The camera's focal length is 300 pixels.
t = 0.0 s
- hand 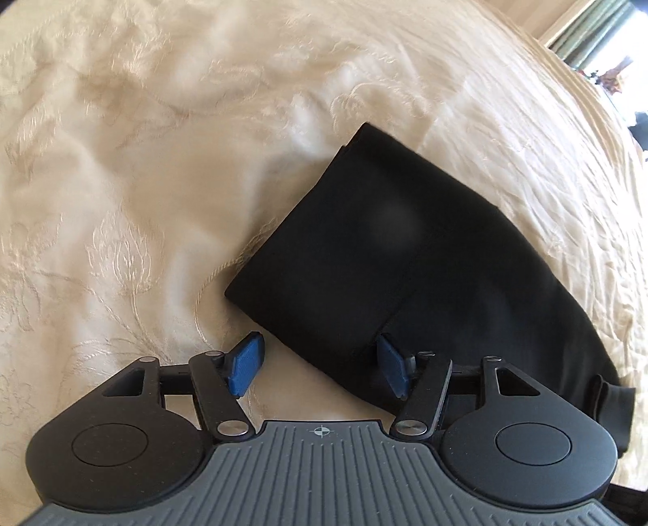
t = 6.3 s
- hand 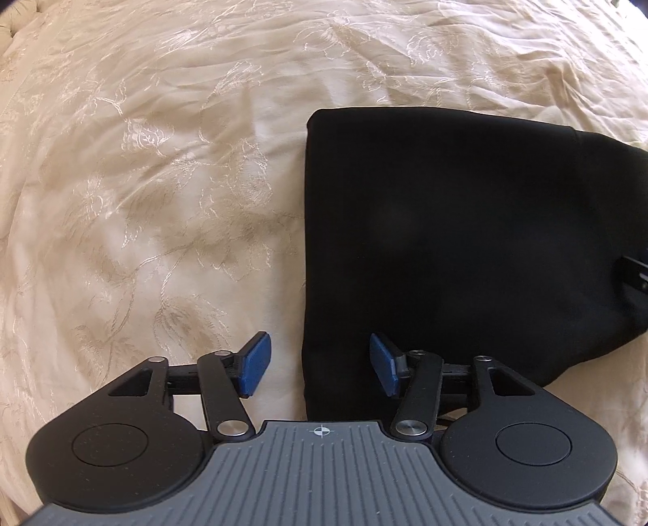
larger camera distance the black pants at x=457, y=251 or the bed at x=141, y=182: bed
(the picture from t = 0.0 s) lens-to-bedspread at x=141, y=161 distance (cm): 16.7
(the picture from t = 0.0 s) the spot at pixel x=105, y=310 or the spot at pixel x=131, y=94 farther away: spot at pixel x=131, y=94
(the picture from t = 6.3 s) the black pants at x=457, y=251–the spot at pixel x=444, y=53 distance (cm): 20.0
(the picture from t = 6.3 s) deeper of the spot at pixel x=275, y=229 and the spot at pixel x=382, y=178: spot at pixel x=275, y=229
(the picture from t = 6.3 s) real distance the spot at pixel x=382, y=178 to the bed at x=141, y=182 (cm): 18.3
